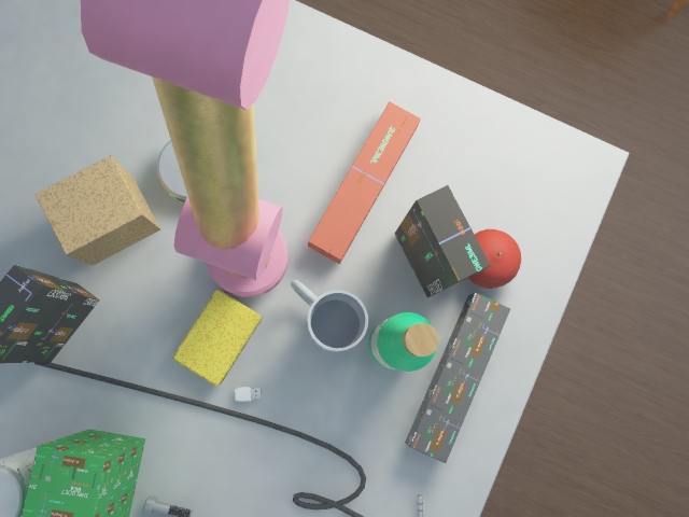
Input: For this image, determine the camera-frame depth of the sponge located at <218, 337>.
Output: 80.9 cm
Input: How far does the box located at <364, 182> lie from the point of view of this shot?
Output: 82.9 cm
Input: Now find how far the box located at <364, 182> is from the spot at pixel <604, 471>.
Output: 125.2 cm
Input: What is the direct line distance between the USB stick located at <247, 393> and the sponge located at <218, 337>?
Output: 7.5 cm
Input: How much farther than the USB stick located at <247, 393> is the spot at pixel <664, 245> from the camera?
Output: 99.2 cm
